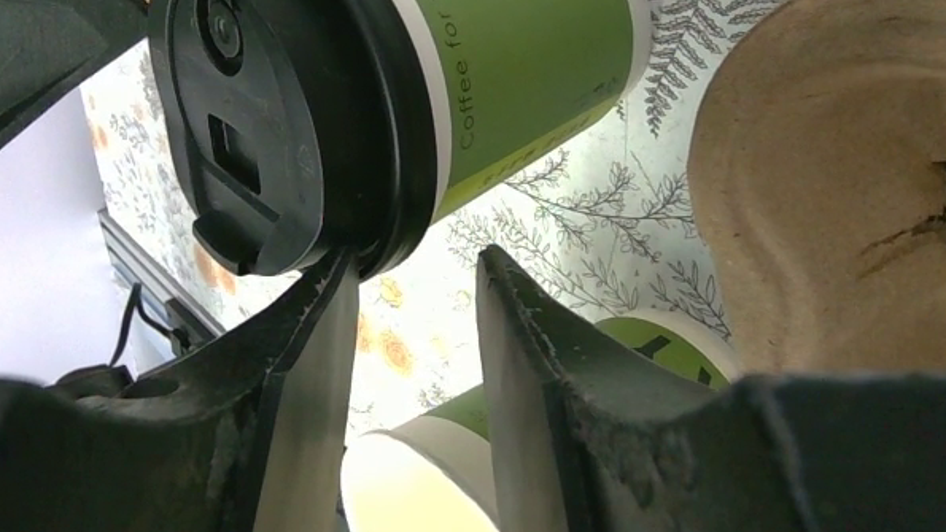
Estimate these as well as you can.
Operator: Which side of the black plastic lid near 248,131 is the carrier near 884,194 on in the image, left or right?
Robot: right
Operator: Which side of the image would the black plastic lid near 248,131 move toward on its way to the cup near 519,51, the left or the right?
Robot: right
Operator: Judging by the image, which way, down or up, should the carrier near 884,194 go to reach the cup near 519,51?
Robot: up
